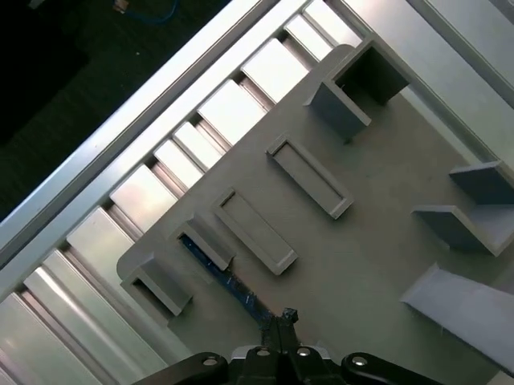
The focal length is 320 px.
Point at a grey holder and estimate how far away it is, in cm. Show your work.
Location: (320, 184)
Endpoints: (275, 140), (345, 209)
Size in pixels = √((345 − 275)² + (209 − 140)²) = 98 px
True size ≈ 5.7 cm
Distance = focal length × true size / size in pixels = 320 × 5.7 / 98 = 18.6 cm
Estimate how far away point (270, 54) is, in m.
0.20
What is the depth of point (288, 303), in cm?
19.7
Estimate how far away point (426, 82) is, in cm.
20.3
